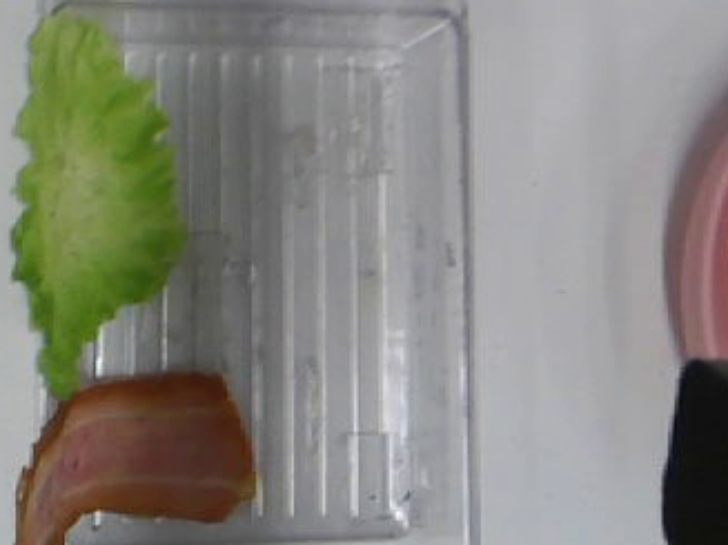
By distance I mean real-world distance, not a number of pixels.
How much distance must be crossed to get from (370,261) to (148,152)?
0.087m

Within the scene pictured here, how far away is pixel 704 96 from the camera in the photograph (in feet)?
1.371

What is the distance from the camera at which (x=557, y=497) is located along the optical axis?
0.411 m

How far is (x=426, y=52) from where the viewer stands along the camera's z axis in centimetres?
39.1

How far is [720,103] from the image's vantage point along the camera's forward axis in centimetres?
42.0

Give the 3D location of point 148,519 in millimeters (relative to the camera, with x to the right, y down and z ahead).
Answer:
(-73, 82, 374)

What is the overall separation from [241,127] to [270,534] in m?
0.139

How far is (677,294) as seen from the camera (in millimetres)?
418

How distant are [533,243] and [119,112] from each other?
155 mm

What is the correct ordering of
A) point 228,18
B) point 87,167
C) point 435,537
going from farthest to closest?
point 435,537
point 228,18
point 87,167

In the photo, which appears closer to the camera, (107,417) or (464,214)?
(107,417)

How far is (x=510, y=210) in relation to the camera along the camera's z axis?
40.2cm

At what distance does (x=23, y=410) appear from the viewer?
363mm

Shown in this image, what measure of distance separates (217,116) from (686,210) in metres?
0.176

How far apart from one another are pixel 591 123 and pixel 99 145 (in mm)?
179

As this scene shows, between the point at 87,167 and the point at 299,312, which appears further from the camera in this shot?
the point at 299,312

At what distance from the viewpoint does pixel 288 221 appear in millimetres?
382

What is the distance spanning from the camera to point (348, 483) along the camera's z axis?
39.2 centimetres

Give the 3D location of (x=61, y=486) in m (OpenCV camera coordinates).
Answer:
(-0.092, 0.065, 0.336)

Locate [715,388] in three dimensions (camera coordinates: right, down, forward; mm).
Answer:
(35, 11, 116)

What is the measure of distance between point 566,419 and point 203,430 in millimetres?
131

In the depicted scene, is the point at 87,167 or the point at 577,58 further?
the point at 577,58

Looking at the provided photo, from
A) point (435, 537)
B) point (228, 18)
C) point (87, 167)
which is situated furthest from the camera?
point (435, 537)
